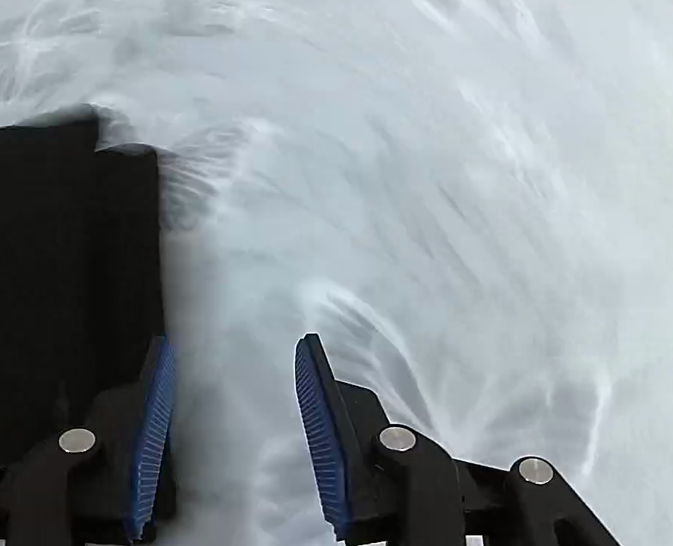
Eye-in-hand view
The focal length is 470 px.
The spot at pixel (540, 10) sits 13 inches from the camera.
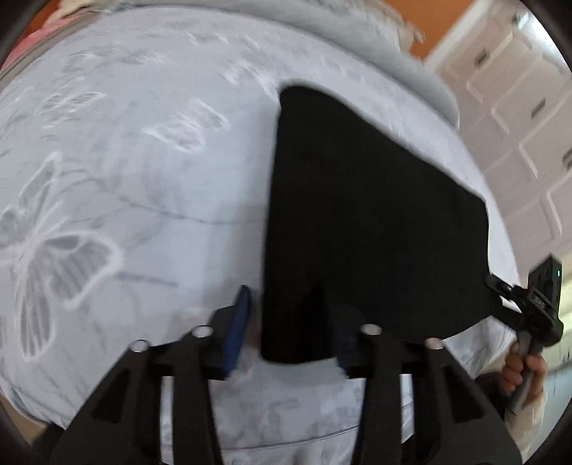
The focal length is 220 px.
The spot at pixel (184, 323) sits 4 inches from the camera.
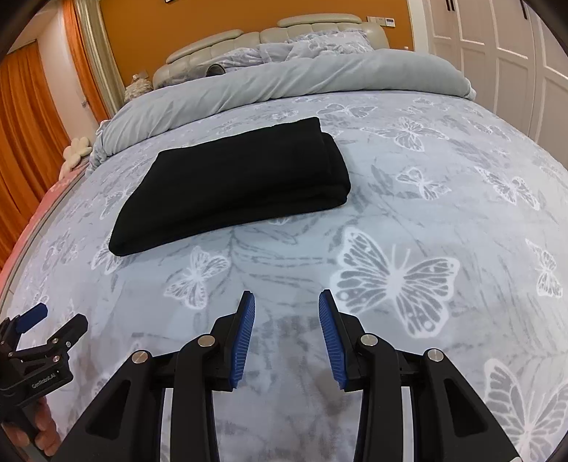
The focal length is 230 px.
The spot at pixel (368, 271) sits 7 inches from the camera.
